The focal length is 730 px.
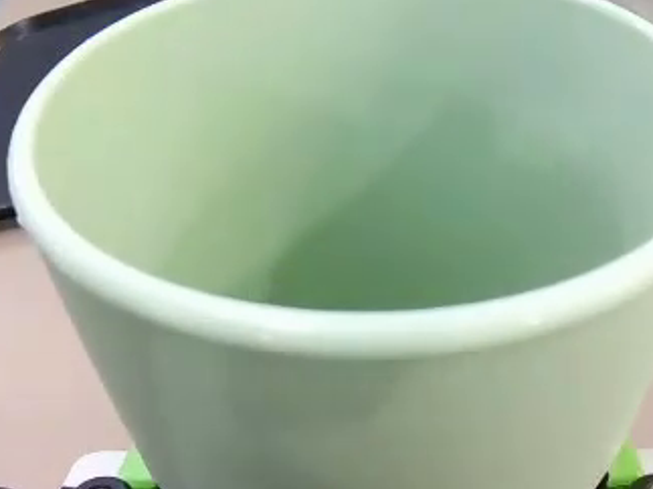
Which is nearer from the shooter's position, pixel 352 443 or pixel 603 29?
pixel 352 443

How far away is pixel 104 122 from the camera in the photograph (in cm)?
9.6

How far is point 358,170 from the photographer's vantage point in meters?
0.127

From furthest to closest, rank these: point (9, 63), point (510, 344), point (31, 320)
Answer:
point (9, 63)
point (31, 320)
point (510, 344)

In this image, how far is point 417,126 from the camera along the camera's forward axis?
0.120 meters

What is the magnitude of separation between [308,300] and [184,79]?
2.08 inches

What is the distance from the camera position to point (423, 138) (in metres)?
0.121

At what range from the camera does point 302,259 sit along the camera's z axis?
0.136 m

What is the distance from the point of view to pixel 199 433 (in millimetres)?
68

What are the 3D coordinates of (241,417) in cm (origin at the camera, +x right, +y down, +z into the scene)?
(-0.7, 1.5, 6.2)

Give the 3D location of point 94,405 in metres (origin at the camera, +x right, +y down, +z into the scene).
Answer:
(-0.096, 0.068, 0.290)

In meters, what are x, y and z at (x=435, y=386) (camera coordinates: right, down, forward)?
(0.008, 0.011, 0.056)

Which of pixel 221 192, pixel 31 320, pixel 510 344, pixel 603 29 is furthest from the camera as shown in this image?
pixel 31 320

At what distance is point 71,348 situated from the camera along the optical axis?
31.8 centimetres

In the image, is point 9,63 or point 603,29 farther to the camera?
point 9,63

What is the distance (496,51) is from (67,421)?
245 millimetres

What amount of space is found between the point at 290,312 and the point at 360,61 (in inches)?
2.76

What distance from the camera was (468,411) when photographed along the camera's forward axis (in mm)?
59

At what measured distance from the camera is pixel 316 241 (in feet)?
0.440

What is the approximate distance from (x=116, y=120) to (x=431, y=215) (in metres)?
0.058

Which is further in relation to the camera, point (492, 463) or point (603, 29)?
point (603, 29)

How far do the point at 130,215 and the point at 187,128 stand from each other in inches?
0.65
